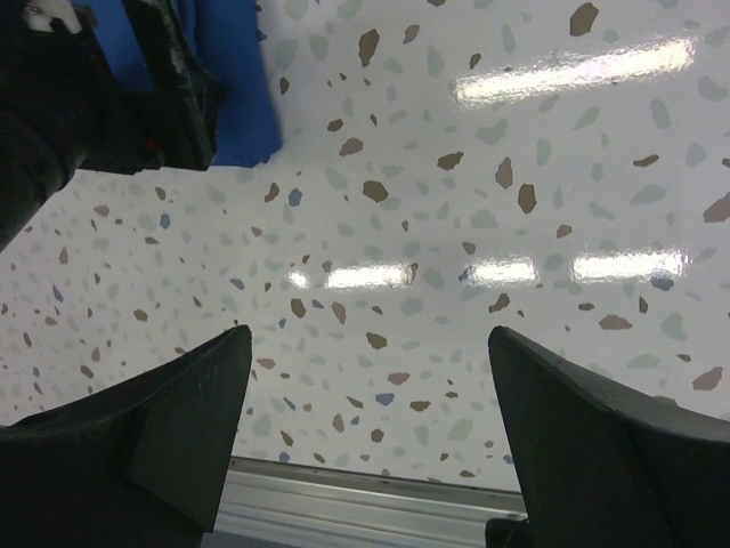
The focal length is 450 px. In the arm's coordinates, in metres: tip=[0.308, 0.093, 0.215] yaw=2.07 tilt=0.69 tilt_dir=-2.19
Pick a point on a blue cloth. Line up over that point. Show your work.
Blue cloth: at (219, 27)
Spot straight below the gripper: (467, 235)
Gap right in the picture ~ -0.185 m
Gap up in the picture ~ 0.150 m
Picture right, in the arm's axes = (cos(yaw), sin(yaw)) = (cos(2.07), sin(2.07)) = (-0.479, 0.878)
Picture up, in the arm's axes = (-sin(yaw), cos(yaw)) = (-0.878, -0.479)
Move = gap right * picture right + gap up * picture up = -0.185 * (-0.479, 0.878) + 0.150 * (-0.878, -0.479) = (-0.043, -0.234) m
Target = tip + move = (0.308, 0.093) + (-0.043, -0.234) = (0.265, -0.141) m
Distance to move = sqrt((-0.043)**2 + (-0.234)**2) = 0.238 m
Lined up already (within 0.02 m)? 0.238 >= 0.02, so no
